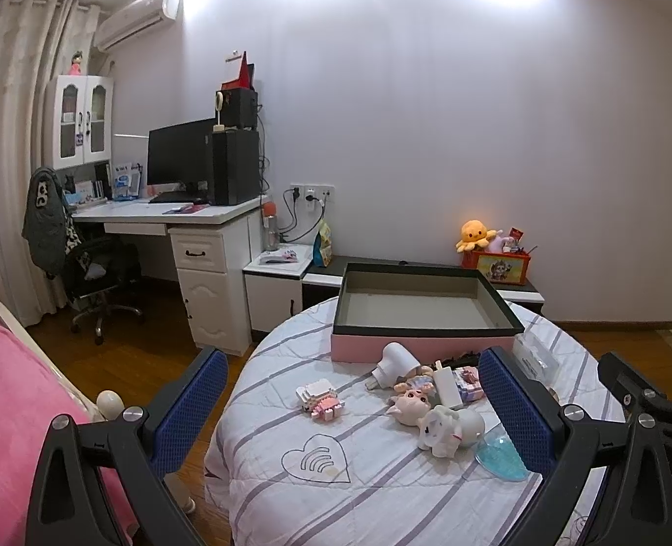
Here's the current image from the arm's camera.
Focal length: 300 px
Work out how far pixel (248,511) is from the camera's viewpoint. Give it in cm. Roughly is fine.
Estimated at 21cm.
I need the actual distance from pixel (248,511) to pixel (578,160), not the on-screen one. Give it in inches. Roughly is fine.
Approximately 78in.
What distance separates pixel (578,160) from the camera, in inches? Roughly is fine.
Its depth is about 48in.
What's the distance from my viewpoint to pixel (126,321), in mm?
I'd say 1646mm.
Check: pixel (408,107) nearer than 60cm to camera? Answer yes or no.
No
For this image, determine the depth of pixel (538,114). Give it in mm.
The depth is 1198mm.
